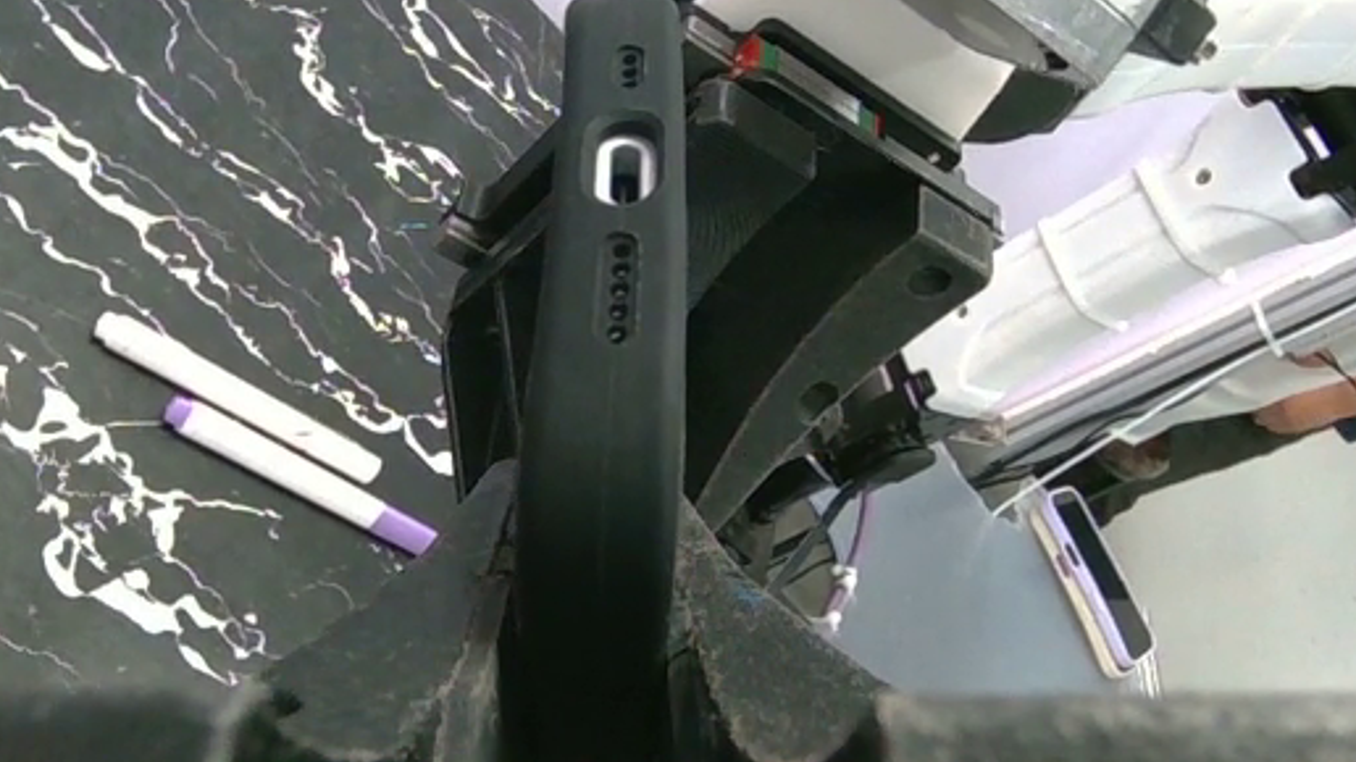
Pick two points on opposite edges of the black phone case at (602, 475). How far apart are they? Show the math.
True size ~ 1.3 cm
Edge pixels: (521, 469), (681, 481)
Size in the image = sqrt((681 - 521)**2 + (481 - 469)**2) = 160 px
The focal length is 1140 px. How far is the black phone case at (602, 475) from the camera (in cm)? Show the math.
Depth = focal length * true size / size in the image = 1140 * 1.3 / 160 = 9.3 cm
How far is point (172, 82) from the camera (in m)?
0.50
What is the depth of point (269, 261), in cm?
49.2
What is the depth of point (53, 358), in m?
0.40
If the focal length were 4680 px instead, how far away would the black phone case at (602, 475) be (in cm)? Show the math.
Depth = focal length * true size / size in the image = 4680 * 1.3 / 160 = 38.0 cm
